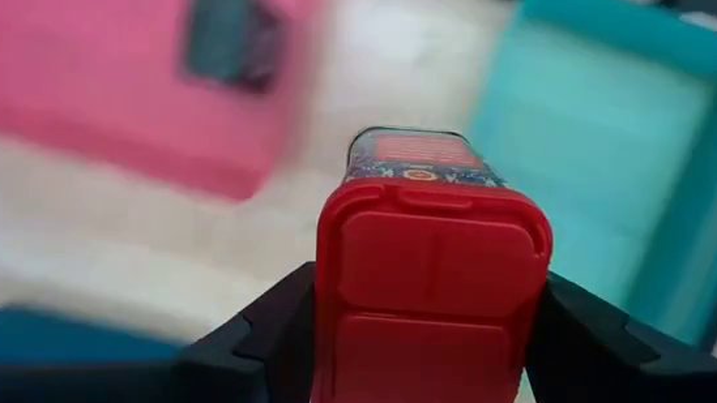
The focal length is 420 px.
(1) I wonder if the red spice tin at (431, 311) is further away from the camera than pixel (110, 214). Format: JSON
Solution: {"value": false}
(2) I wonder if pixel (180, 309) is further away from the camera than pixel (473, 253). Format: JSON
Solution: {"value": true}
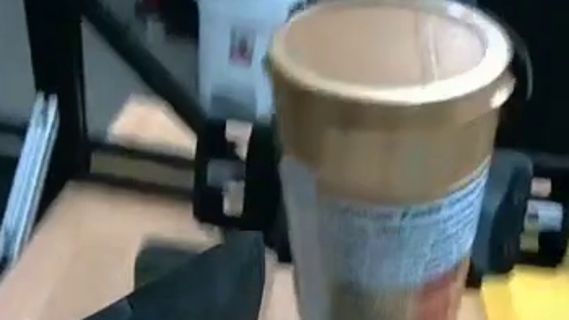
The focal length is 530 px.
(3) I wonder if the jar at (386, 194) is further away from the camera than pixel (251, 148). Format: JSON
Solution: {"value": false}
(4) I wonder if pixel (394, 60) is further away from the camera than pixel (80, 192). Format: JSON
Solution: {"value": false}
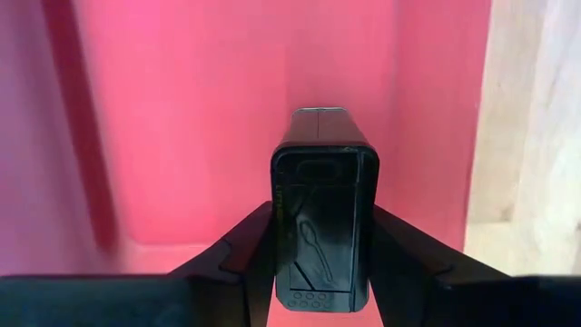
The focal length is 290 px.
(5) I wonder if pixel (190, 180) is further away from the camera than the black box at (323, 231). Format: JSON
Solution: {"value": true}
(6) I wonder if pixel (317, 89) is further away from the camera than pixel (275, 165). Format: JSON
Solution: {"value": true}
